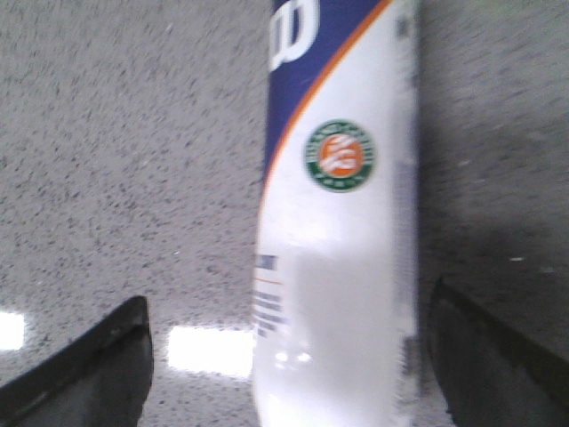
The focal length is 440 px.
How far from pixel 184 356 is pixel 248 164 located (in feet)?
0.385

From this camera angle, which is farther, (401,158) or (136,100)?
(136,100)

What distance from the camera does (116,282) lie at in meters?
0.270

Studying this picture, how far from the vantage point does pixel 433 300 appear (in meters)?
0.112

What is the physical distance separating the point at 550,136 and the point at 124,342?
0.749ft

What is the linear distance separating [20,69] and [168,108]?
12.1 centimetres

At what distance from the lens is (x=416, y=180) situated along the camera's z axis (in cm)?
24.0

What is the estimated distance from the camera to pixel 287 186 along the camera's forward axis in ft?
0.564

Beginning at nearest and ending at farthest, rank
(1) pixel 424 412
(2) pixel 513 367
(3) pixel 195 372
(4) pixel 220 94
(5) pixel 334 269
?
(2) pixel 513 367, (5) pixel 334 269, (1) pixel 424 412, (3) pixel 195 372, (4) pixel 220 94

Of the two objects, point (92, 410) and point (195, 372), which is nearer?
point (92, 410)

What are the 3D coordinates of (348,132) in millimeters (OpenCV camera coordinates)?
(25, -27, 166)

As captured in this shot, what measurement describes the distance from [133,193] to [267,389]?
157mm

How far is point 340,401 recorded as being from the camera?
161mm

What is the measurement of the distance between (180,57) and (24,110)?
11.8cm

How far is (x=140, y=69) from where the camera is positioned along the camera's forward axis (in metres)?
0.291

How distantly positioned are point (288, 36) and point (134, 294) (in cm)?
17.6

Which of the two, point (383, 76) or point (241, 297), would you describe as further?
point (241, 297)

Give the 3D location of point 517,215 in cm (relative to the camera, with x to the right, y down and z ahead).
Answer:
(12.1, 0.6, 22.6)

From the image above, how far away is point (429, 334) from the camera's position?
4.53 inches

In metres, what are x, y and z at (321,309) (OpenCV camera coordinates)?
(0.015, 0.040, 0.164)

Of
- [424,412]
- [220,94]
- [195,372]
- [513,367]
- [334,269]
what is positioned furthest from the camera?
[220,94]

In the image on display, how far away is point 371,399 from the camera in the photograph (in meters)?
0.161

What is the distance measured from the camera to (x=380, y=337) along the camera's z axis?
0.533 ft
